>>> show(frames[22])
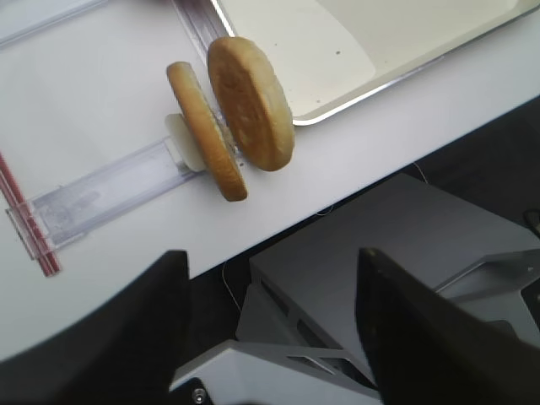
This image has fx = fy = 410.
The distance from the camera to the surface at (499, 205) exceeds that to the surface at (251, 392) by 86.3 centimetres.
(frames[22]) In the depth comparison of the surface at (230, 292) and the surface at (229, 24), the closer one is the surface at (229, 24).
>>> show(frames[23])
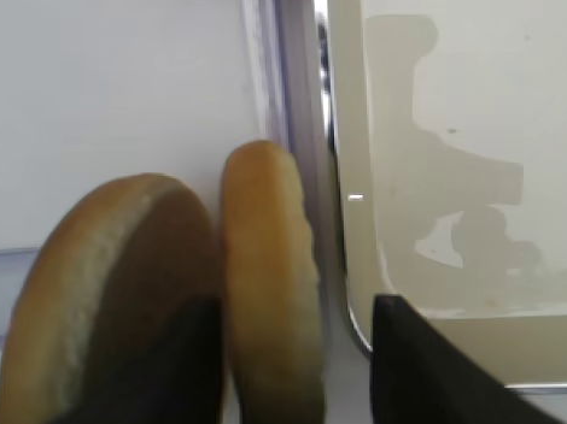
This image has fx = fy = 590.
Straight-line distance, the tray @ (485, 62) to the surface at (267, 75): 6.0 centimetres.
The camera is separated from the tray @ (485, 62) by 15.9 centimetres.
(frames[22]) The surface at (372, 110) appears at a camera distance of 32.7 centimetres.
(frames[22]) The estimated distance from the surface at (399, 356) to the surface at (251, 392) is 22.5 centimetres.
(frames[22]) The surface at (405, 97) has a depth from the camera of 33.1 centimetres.
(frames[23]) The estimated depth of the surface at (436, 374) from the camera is 8.5 centimetres.
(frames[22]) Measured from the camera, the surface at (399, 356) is 8.7 centimetres away.
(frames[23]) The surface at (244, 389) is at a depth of 9.8 centimetres.
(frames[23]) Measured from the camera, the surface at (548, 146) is 16.3 centimetres away.
